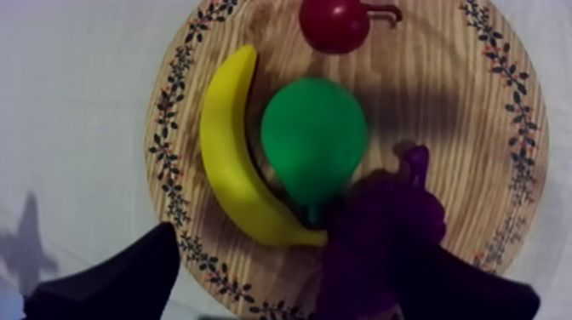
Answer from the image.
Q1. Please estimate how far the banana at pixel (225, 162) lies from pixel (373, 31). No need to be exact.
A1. About 6 inches.

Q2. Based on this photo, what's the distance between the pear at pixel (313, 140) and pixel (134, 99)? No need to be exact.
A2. 8 inches or so.

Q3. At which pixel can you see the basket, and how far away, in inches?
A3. This photo doesn't show any basket.

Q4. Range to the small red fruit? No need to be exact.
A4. It's 8 inches away.

